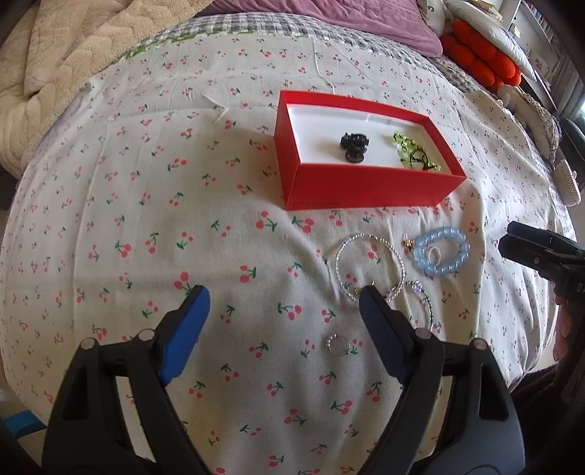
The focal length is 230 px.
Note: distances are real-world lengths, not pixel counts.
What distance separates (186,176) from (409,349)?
194 mm

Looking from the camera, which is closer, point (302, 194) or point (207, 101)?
point (302, 194)

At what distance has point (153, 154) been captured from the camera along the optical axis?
0.611 ft

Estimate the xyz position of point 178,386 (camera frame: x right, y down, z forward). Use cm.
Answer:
(-7.3, 10.8, 11.6)

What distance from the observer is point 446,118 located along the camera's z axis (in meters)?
0.29

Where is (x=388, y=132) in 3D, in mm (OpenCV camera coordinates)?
(107, -100, 196)

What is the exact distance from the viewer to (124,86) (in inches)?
9.36

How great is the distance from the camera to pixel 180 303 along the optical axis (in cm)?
14.0

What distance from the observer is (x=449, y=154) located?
0.18 meters

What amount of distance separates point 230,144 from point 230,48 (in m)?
0.21

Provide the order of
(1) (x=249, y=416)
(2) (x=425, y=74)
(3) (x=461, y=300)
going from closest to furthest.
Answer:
(1) (x=249, y=416), (3) (x=461, y=300), (2) (x=425, y=74)

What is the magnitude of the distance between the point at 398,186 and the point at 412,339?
136 mm

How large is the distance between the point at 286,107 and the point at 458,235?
0.22m

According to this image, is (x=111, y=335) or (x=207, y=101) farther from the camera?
(x=207, y=101)

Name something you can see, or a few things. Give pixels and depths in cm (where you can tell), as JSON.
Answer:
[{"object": "thin silver bead bracelet", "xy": [369, 264]}, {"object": "cherry-print bedspread", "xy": [153, 204], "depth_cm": 16.6}, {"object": "green beaded bracelet", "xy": [415, 151]}, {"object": "small silver ring", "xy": [338, 345]}]

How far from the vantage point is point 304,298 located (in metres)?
0.15

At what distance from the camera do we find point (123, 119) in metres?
0.20

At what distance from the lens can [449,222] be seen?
0.669ft
